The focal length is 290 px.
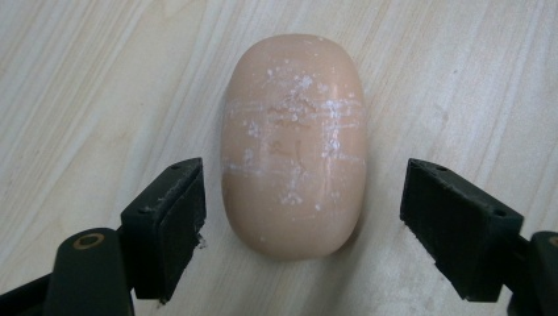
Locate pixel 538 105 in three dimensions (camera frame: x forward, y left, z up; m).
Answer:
(0.124, -0.114, 0.023)

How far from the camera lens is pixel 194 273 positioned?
13.0 centimetres

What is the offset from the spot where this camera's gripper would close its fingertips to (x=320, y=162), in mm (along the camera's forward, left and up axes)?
(-11, -5, 6)

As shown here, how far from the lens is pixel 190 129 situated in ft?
0.45

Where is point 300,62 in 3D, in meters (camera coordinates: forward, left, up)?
(0.109, -0.008, 0.037)

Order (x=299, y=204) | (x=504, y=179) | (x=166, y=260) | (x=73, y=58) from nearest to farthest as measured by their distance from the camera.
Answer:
(x=166, y=260), (x=299, y=204), (x=504, y=179), (x=73, y=58)

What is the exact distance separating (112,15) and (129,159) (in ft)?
0.26

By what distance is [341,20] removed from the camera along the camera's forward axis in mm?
137

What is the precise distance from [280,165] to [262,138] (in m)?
0.01

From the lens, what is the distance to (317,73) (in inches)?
4.25

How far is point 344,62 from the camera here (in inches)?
4.39

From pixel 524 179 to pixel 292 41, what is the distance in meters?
0.12

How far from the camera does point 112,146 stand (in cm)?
14.0

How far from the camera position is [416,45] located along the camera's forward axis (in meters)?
0.13

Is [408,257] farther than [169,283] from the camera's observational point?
Yes

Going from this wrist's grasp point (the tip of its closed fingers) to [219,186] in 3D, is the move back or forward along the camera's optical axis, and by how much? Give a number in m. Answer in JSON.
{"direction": "forward", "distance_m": 0.020}

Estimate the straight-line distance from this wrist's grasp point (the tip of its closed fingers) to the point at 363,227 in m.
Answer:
0.04

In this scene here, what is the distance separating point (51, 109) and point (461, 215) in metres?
0.18

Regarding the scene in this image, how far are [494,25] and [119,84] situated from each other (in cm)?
18.1

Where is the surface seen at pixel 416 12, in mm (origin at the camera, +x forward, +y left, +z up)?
(134, -65, 69)

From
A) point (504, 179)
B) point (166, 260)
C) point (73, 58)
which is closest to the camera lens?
point (166, 260)

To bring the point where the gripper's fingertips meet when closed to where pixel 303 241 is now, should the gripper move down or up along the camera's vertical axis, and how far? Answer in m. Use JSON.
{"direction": "down", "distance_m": 0.023}

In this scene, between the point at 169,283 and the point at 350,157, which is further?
the point at 350,157

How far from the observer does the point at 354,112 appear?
0.353 ft

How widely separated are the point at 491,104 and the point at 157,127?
0.15 m

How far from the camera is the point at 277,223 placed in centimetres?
10.3

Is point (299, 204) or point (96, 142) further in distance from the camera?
point (96, 142)
